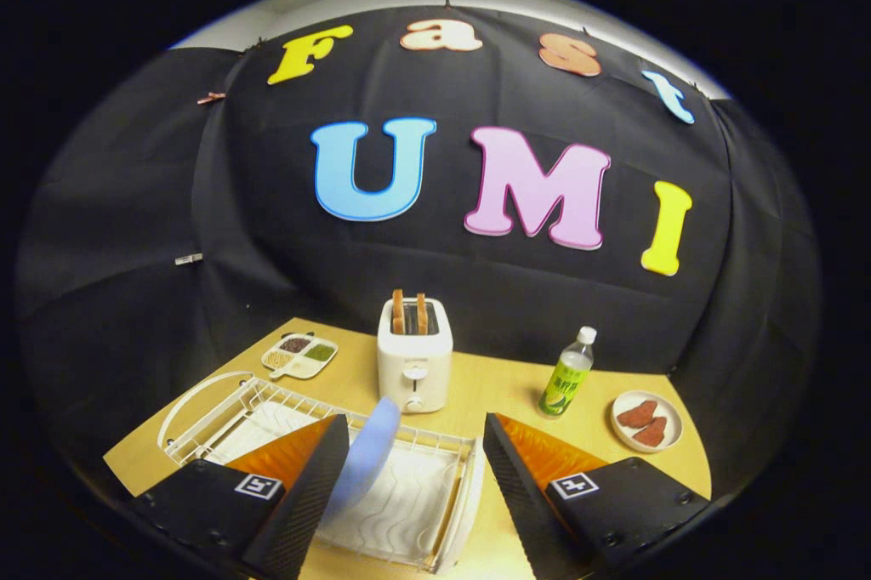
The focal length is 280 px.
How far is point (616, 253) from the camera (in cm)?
56.6
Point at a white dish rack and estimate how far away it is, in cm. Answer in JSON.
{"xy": [428, 460], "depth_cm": 36.2}
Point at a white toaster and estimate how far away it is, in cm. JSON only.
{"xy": [412, 354], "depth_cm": 40.5}
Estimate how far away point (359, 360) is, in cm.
61.3
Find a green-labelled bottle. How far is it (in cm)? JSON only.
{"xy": [575, 361], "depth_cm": 39.8}
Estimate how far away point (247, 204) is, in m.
0.656
